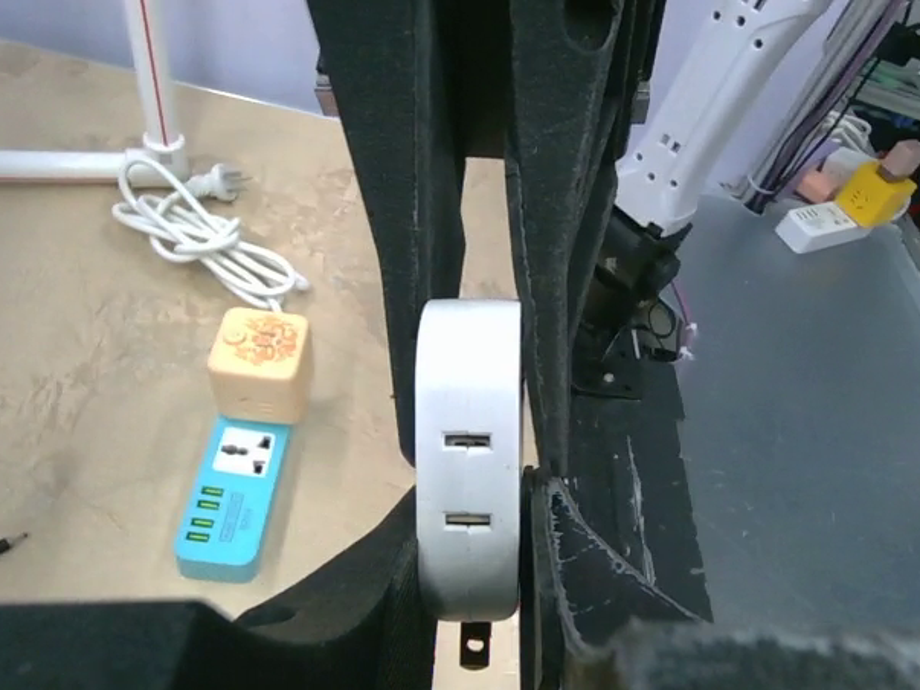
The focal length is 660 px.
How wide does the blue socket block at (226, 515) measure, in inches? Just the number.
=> 1.9
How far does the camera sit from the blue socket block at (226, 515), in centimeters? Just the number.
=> 41.3
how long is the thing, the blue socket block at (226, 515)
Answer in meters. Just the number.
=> 0.105
